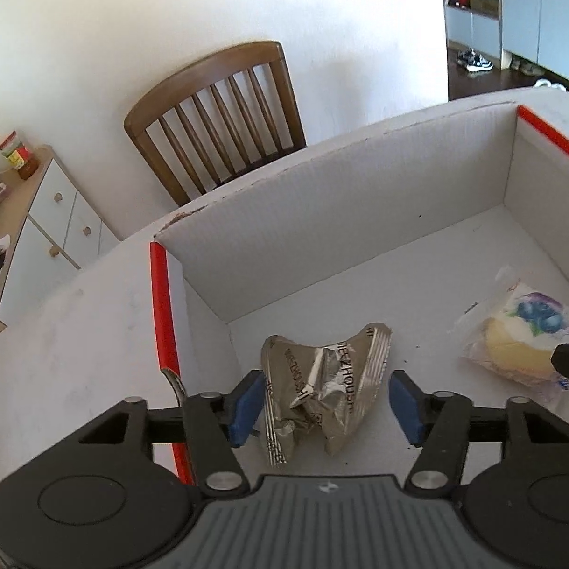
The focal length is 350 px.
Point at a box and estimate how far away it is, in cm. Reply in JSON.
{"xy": [394, 222], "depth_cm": 26.0}
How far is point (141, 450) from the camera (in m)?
0.066
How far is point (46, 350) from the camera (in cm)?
31.4
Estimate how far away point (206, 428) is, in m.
0.080
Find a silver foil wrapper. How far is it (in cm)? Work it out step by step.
Location: (326, 386)
Edge pixels: (322, 346), (336, 453)
Apparent span = √((336 - 322)² + (453 - 346)²) = 108 px
Real span ≈ 6.3 cm
Distance from the camera = focal length · real span / apparent span = 350 · 6.3 / 108 = 20.4 cm
